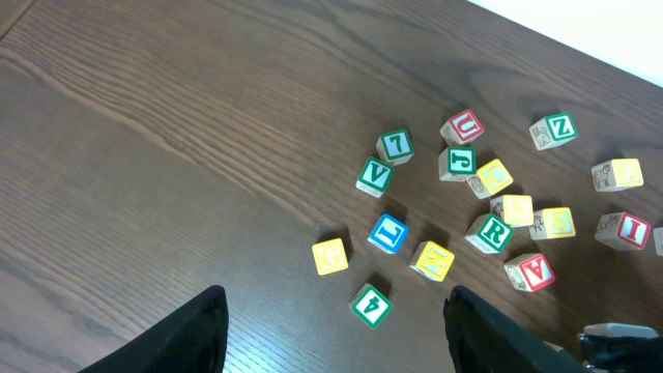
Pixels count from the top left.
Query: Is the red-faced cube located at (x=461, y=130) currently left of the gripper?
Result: No.
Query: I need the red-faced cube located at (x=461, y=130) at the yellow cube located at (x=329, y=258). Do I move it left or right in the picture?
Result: Left.
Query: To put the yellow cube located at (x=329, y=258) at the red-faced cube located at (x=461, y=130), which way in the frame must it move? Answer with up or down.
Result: Up.
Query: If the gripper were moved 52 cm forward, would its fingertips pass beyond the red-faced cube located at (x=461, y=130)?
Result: Yes.
